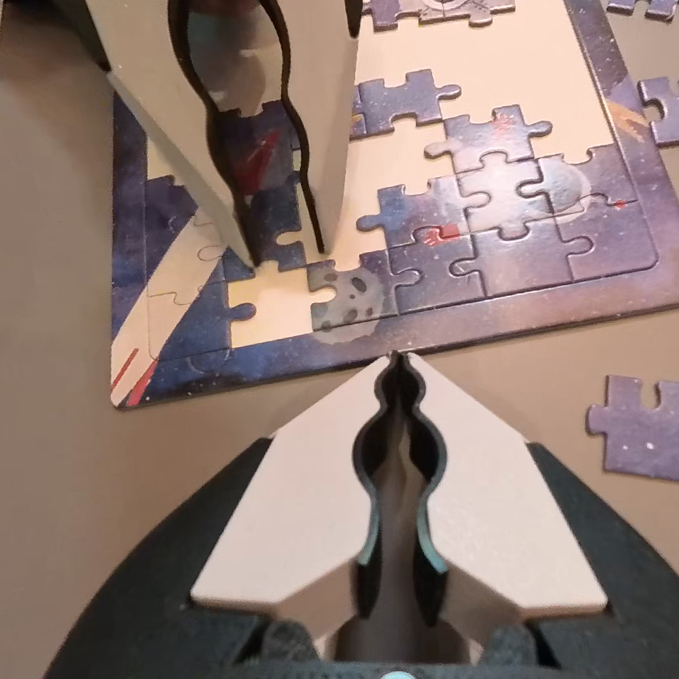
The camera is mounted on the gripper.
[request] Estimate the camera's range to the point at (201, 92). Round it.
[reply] 6 in.
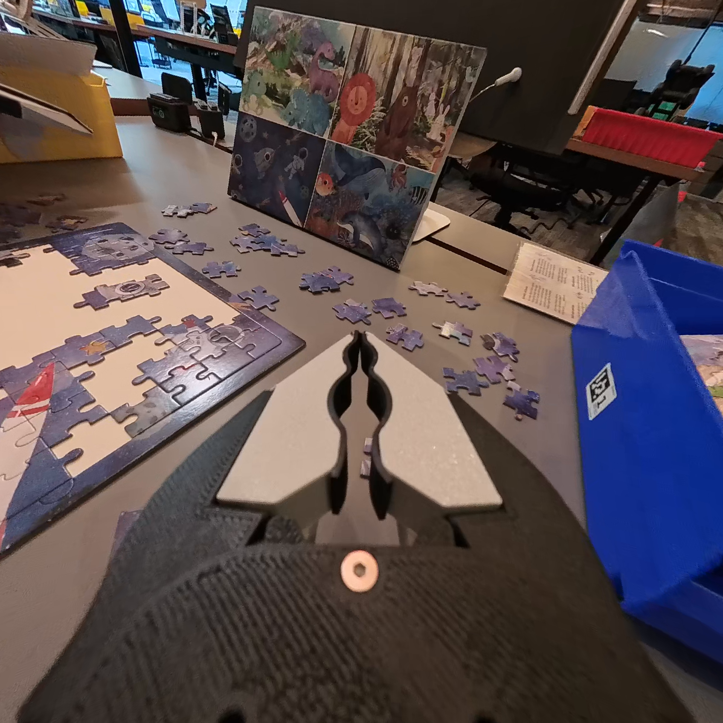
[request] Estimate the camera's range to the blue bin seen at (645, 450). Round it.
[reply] 6 in.
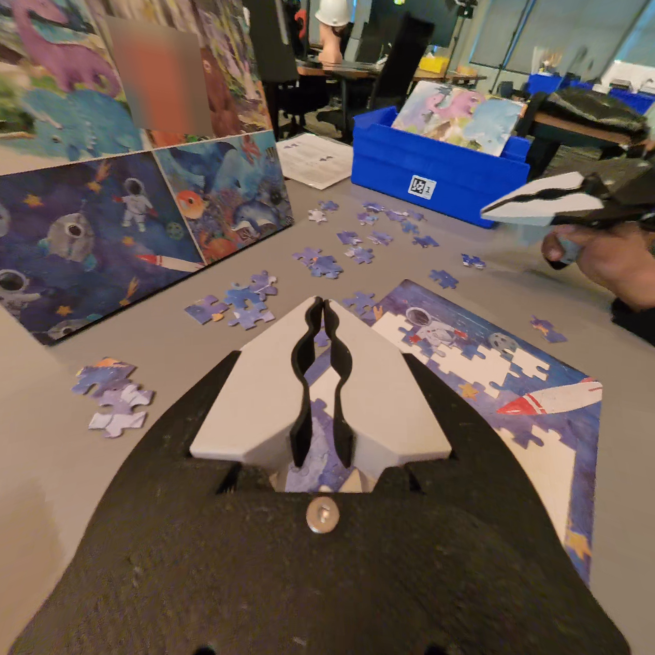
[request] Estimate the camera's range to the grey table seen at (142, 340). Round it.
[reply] 9 in.
